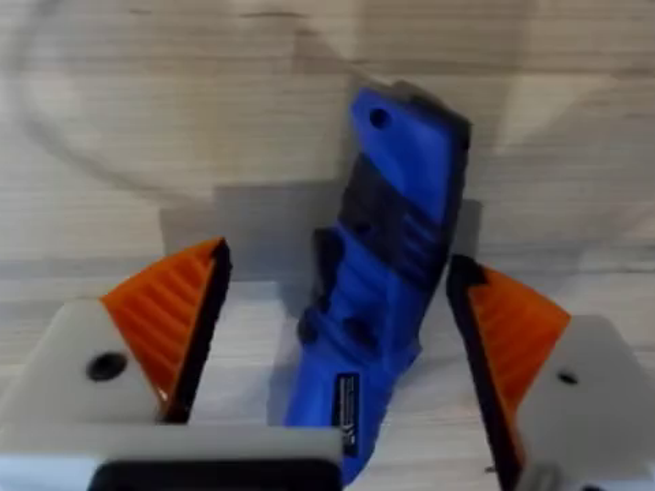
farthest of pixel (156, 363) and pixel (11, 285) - pixel (11, 285)
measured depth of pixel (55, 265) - 8.7 in
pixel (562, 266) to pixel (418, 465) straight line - 6.0 in
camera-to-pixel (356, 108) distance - 6.7 in
